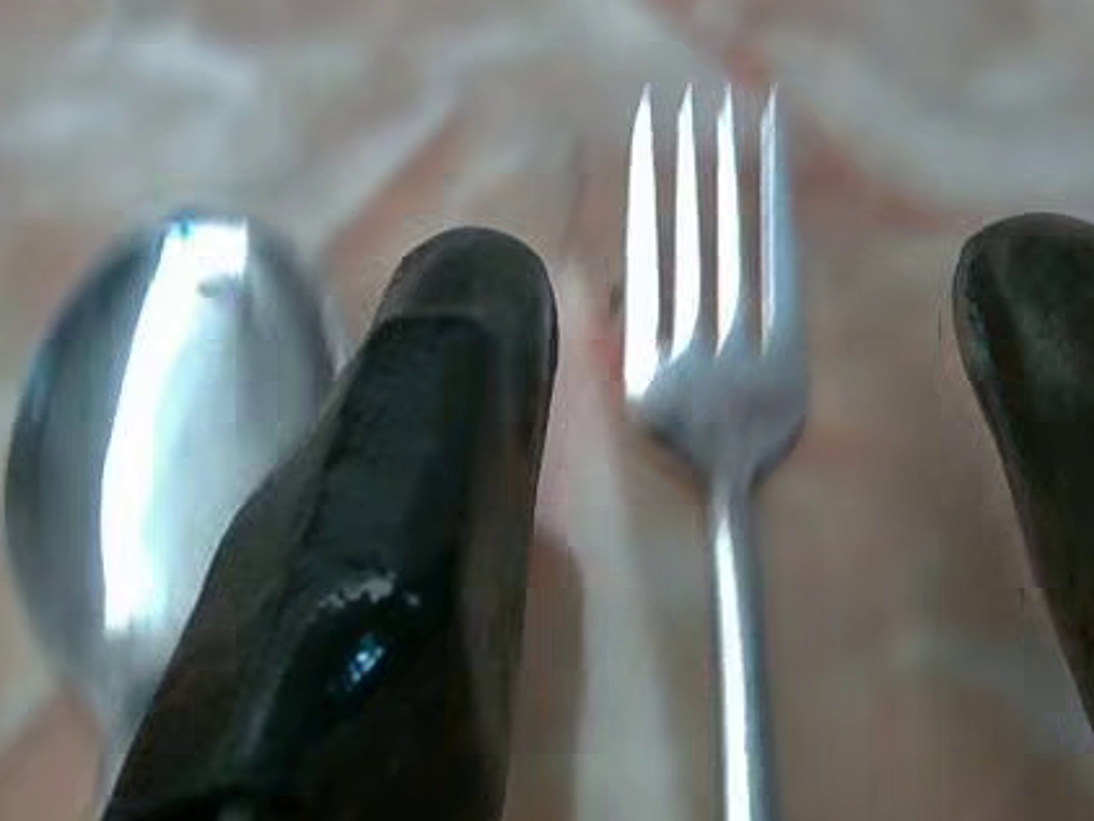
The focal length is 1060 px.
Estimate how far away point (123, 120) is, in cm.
17.4
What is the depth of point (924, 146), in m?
0.17
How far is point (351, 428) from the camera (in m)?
0.07
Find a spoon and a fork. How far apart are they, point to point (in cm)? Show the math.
Spoon: at (185, 363), depth ~ 11.7 cm
Fork: at (721, 389), depth ~ 13.3 cm
Offset across the image ~ 6.2 cm
Depth offset = 13.3 - 11.7 = 1.6 cm
Total distance = sqrt(offset across the image**2 + depth offset**2) = sqrt(6.2**2 + 1.6**2) = 6.4 cm
